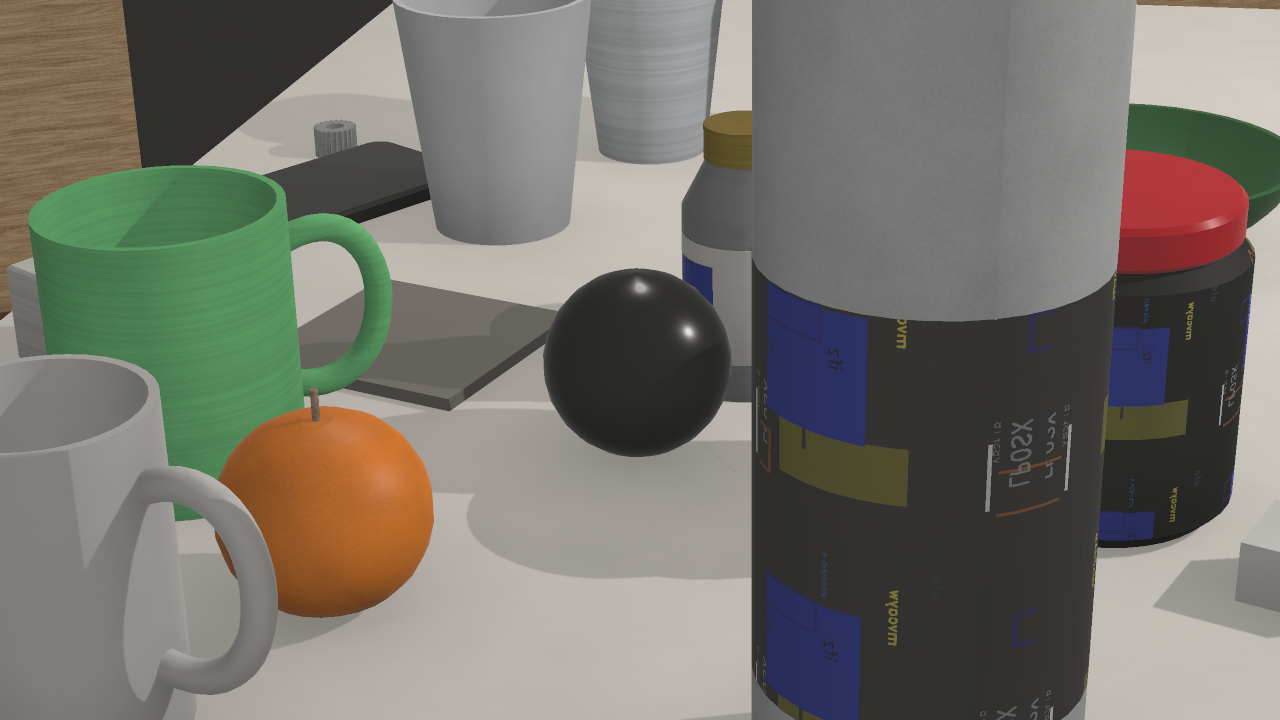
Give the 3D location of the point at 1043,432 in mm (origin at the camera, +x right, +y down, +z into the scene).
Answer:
(94, 17, 509)

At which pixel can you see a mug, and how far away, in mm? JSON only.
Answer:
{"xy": [108, 551], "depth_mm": 582}

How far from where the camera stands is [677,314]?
75.1 centimetres

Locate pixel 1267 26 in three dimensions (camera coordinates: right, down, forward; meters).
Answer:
(0.369, -0.196, 1.291)

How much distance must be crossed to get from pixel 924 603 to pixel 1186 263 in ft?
0.666

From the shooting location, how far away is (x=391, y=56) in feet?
4.164

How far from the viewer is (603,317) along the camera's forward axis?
749mm

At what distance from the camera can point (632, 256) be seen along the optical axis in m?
0.966

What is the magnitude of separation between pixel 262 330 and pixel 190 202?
75 mm

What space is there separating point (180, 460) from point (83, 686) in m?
0.153

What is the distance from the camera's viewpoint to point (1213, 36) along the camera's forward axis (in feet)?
4.177

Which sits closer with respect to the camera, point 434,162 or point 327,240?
point 327,240

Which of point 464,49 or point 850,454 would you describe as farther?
point 464,49

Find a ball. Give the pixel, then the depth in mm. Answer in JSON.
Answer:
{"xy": [637, 362], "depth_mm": 743}

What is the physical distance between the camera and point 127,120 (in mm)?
3377

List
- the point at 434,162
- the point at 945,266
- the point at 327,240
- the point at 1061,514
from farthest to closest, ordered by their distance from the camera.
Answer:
the point at 434,162 > the point at 327,240 > the point at 1061,514 > the point at 945,266

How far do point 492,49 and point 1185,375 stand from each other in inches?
14.44

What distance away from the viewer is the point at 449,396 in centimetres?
82.1

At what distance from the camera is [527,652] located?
66.2cm
